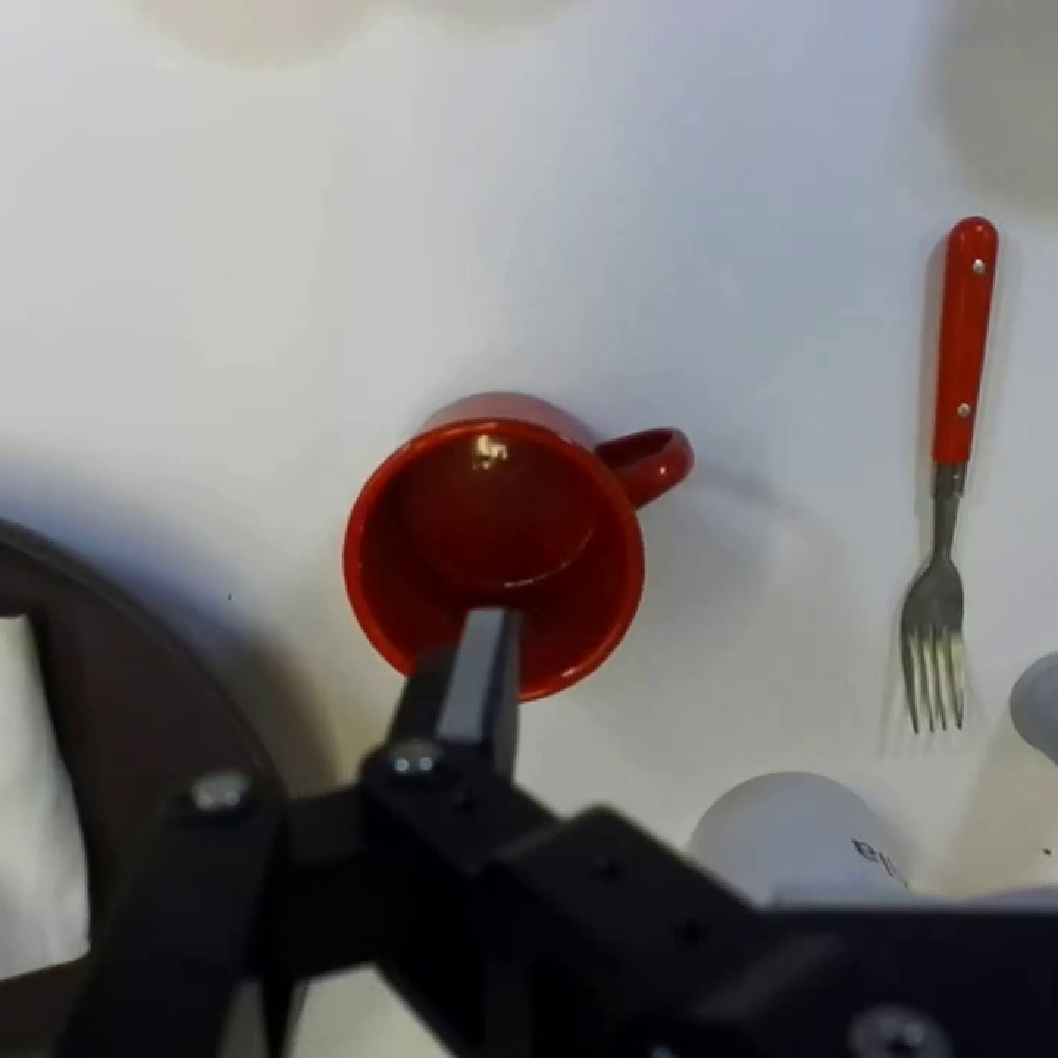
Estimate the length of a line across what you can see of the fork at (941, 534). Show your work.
Real span ≈ 20.2 cm
Edges: (928, 731), (962, 221)
Apparent span = √((962 - 928)² + (731 - 221)²) = 511 px
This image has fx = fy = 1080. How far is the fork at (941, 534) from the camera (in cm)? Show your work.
Depth = focal length × real span / apparent span = 1080 × 20.2 / 511 = 42.7 cm
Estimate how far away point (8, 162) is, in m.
0.362
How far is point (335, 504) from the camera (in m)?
0.404
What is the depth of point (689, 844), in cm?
45.1
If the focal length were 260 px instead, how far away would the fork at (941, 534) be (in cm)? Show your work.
Depth = focal length × real span / apparent span = 260 × 20.2 / 511 = 10.3 cm
